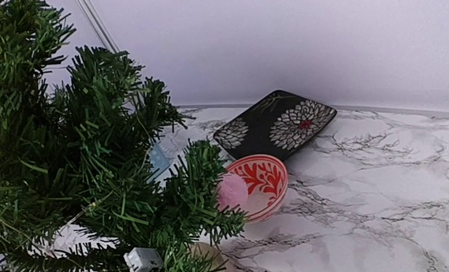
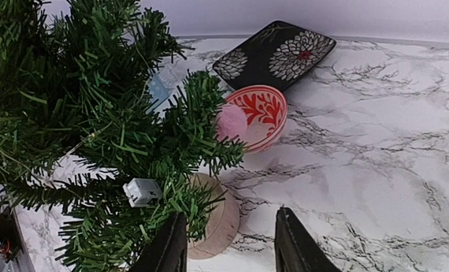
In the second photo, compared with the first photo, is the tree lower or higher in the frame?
Higher
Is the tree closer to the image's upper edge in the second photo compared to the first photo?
Yes
